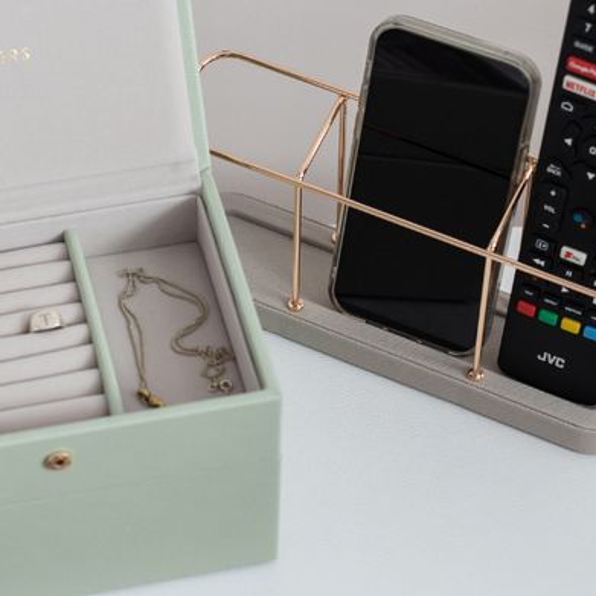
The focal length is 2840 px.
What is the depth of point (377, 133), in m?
1.090
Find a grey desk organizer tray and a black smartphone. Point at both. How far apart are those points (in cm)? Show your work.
Grey desk organizer tray: pixel (394, 355), depth ≈ 112.5 cm
Black smartphone: pixel (430, 177), depth ≈ 109.2 cm
Gap in the image plane ≈ 7.0 cm
Depth gap = 112.5 - 109.2 = 3.3 cm
Distance = √(gap in the image plane² + depth gap²) = √(7.0² + 3.3²) = 7.7 cm
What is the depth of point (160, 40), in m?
1.064
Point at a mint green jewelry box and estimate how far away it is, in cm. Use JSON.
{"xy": [14, 183], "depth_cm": 108.6}
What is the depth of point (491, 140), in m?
1.071
